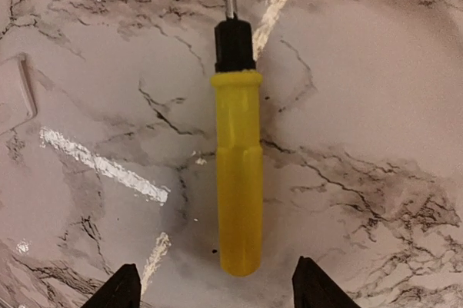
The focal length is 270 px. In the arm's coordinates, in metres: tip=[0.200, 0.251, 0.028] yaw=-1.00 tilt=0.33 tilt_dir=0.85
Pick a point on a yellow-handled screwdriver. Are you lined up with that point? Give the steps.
Yellow-handled screwdriver: at (237, 183)
Going straight down, the gripper lands at: (217, 263)
Error right in the image ~ 0.007 m
Error up in the image ~ 0.037 m
Image right, in the arm's axes = (cos(yaw), sin(yaw)) = (cos(-1.00), sin(-1.00)) = (0.540, -0.841)
Image up, in the arm's axes = (-sin(yaw), cos(yaw)) = (0.841, 0.540)
Move = error right * image right + error up * image up = 0.007 * (0.540, -0.841) + 0.037 * (0.841, 0.540) = (0.035, 0.014) m
Target = tip + move = (0.200, 0.251) + (0.035, 0.014) = (0.235, 0.265) m
Length of the move = sqrt(0.035**2 + 0.014**2) = 0.038 m
Lined up (within 0.02 m)? 0.038 >= 0.02, so no
